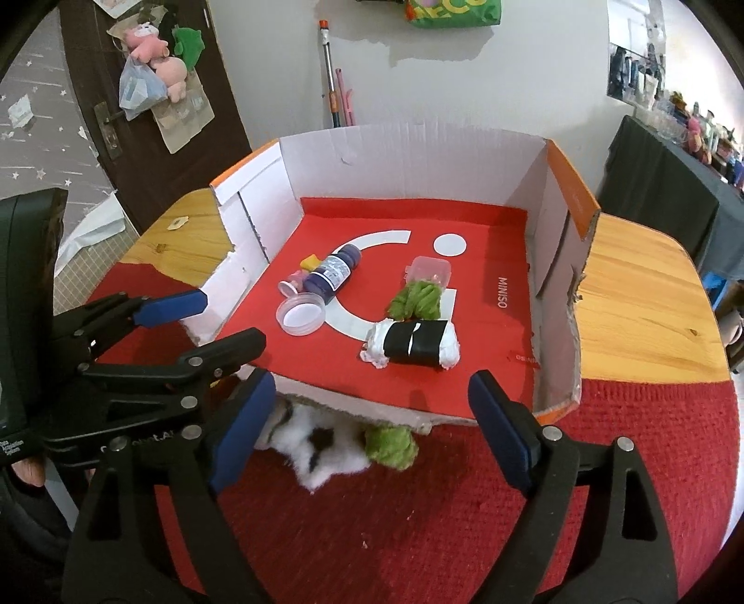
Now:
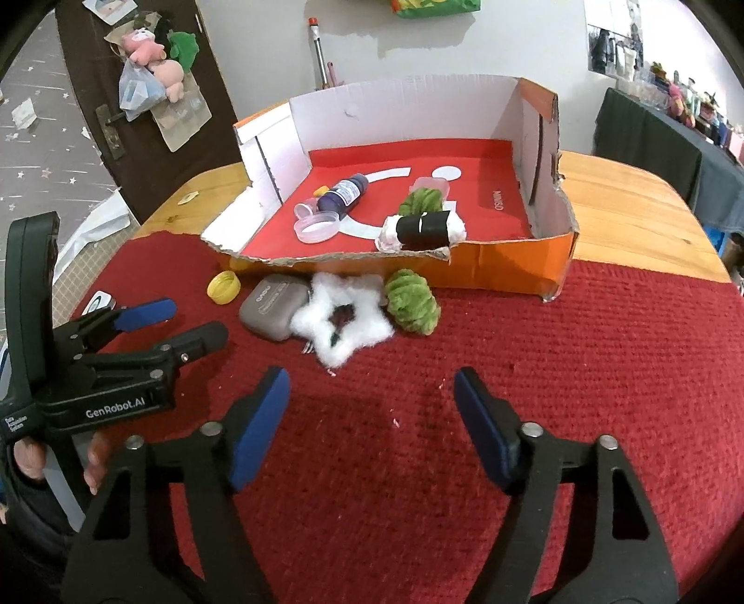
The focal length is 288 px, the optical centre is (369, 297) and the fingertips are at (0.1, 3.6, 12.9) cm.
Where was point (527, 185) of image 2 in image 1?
[537, 275]
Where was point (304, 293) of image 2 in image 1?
[284, 409]
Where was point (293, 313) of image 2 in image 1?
[273, 431]
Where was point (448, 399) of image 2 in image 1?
[414, 530]
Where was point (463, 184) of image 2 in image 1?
[467, 263]
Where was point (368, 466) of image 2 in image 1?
[338, 573]
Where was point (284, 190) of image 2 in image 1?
[272, 247]
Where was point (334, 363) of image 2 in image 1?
[311, 486]
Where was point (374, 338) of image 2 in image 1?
[350, 468]
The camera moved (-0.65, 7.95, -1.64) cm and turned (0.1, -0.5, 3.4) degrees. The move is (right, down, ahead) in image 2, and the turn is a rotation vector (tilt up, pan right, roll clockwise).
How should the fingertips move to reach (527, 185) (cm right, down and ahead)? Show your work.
In image 1: (537, 275)
Lens distortion: too large to triangulate
Estimated depth: about 23.6 cm
Right of the camera: about 15.5 cm
Down from the camera: about -11.0 cm
From the fingertips = (right, down, depth) - fingertips = (15.5, -11.0, 23.6) - (0.1, 3.6, 12.9) = (15.4, -14.6, 10.7) cm
Is that point where the fingertips would close? no
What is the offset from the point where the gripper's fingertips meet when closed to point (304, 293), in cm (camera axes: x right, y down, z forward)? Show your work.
In image 1: (284, 409)
Lens distortion: too large to triangulate
Estimated depth: about 18.9 cm
Right of the camera = (x - centre x) * depth / focal length = (304 - 369) * 18.9 / 288 = -4.3 cm
Down from the camera = (y - centre y) * depth / focal length = (293 - 297) * 18.9 / 288 = -0.3 cm
From the fingertips = (right, down, depth) - fingertips = (-4.3, -0.3, 18.9) - (0.1, 3.6, 12.9) = (-4.4, -3.9, 6.0) cm
Is that point where the fingertips would close? no
